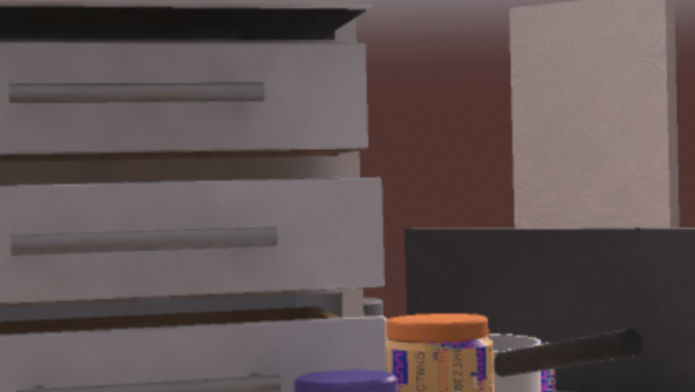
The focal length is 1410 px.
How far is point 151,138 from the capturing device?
2.767 feet

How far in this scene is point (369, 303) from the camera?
1362mm

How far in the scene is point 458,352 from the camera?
1.059 meters

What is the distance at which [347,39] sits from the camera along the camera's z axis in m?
1.014

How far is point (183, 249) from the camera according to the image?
80.9cm

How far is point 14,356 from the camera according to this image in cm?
79.5

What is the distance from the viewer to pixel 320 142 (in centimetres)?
86.2
